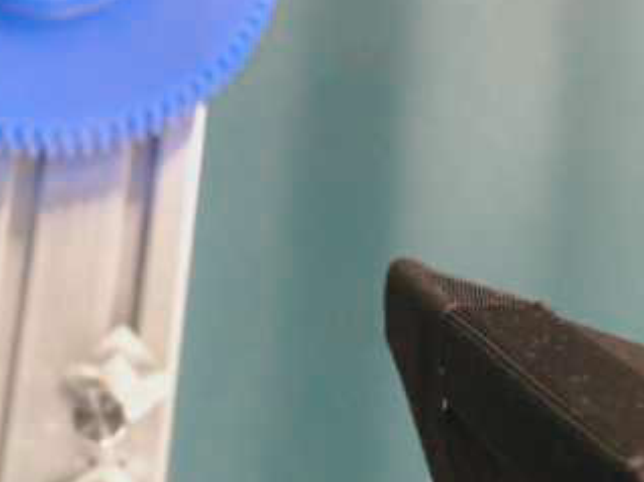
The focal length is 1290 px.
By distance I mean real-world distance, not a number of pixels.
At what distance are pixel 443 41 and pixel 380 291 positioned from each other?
0.272 feet

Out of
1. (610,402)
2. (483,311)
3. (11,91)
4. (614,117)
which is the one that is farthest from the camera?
(614,117)

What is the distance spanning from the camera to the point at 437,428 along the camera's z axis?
0.490 feet

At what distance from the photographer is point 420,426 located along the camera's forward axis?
15.4cm

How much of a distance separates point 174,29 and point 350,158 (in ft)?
0.240

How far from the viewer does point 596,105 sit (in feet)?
1.262

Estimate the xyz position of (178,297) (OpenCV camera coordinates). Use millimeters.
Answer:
(-38, 15, 337)

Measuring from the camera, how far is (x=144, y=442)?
0.322 metres

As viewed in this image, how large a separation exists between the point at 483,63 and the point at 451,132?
0.085ft

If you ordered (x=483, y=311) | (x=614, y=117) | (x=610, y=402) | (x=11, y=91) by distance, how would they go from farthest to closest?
(x=614, y=117), (x=11, y=91), (x=483, y=311), (x=610, y=402)

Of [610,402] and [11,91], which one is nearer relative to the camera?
[610,402]

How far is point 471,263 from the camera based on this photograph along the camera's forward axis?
36.0cm

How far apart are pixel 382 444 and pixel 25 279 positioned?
103mm

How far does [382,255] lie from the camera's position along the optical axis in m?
0.358

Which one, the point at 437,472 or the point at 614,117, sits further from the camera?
the point at 614,117

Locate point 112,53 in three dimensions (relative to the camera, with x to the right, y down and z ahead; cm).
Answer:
(-5.2, -4.7, 31.7)

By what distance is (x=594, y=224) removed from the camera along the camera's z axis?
0.369m

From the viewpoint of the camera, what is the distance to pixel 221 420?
1.103ft

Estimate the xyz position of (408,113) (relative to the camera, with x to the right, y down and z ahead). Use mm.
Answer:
(25, -37, 376)

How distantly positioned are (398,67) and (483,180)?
4.3cm

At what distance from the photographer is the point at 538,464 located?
0.387 ft

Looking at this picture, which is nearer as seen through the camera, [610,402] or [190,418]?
[610,402]
